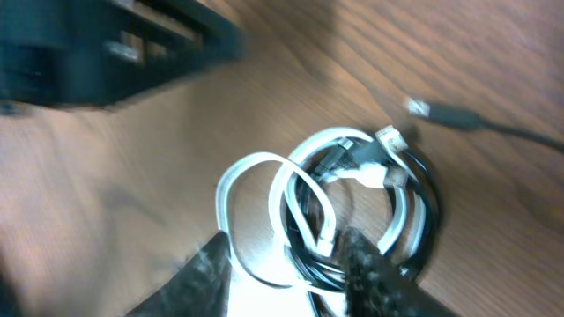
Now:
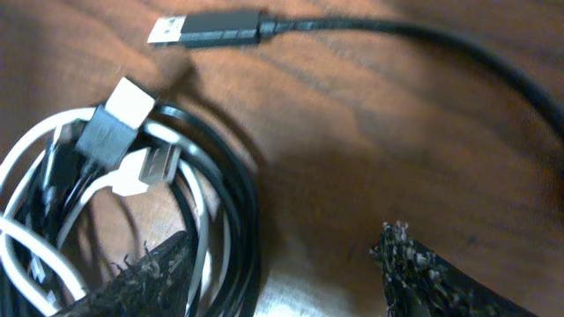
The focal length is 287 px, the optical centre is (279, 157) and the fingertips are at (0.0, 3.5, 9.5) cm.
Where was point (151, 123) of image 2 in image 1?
[393, 154]
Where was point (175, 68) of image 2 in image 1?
[406, 127]
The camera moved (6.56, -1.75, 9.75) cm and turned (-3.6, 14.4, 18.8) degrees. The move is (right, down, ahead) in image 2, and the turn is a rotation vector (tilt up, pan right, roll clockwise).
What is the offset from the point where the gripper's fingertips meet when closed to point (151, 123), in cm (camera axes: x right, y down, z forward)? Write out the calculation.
In image 1: (393, 154)
Lens distortion: small
Corrected for the turn = (393, 154) rotated by (3.6, -14.4, -18.8) degrees = (308, 114)
Parallax in x = 308 − 151 = 157 px
Pixels from centre = 308 − 279 = 29 px
Depth = (focal length × move right − pixels from centre × move ahead) ÷ parallax = (287 × 6.56 − 29 × 9.75) ÷ 157 = (1882.72 − 282.75) ÷ 157 = 1599.97 ÷ 157 = 10.2 cm
Right of the camera = (x − centre x) × depth ÷ focal length = (151 − 279) × 10.2 ÷ 287 = -4.5 cm
Down from the camera = (y − centre y) × depth ÷ focal length = (123 − 157) × 10.2 ÷ 287 = -1.2 cm
From the fingertips = (right, down, depth) − fingertips = (-4.5, -1.2, 10.2) − (0.0, 3.5, 9.5) = (-4.5, -4.7, 0.7) cm
Between the fingers? no
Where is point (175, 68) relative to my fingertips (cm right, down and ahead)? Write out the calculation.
In image 1: (406, 127)
Lens distortion: small
Corrected for the turn = (406, 127) rotated by (3.6, -14.4, -18.8) degrees = (311, 86)
Parallax in x = 311 − 175 = 136 px
Pixels from centre = 311 − 279 = 32 px
Depth = (focal length × move right − pixels from centre × move ahead) ÷ parallax = (287 × 6.56 − 32 × 9.75) ÷ 136 = (1882.72 − 312) ÷ 136 = 1570.72 ÷ 136 = 11.5 cm
Right of the camera = (x − centre x) × depth ÷ focal length = (175 − 279) × 11.5 ÷ 287 = -4.2 cm
Down from the camera = (y − centre y) × depth ÷ focal length = (68 − 157) × 11.5 ÷ 287 = -3.6 cm
From the fingertips = (right, down, depth) − fingertips = (-4.2, -3.6, 11.5) − (0.0, 3.5, 9.5) = (-4.2, -7.1, 2.0) cm
Between the fingers? no
